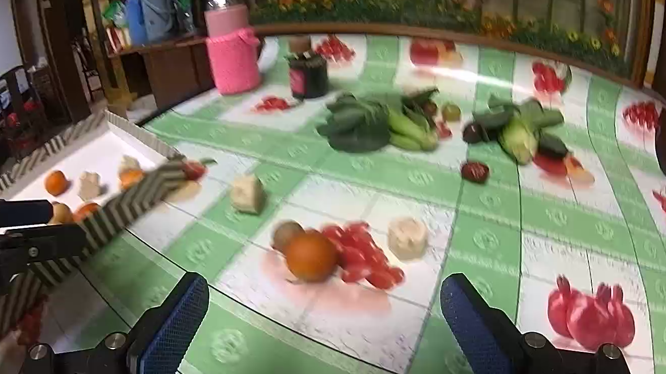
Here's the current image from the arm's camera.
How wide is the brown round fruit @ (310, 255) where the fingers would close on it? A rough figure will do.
It's about 3 centimetres across.
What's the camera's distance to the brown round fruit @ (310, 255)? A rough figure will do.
It's roughly 18 centimetres from the lens.
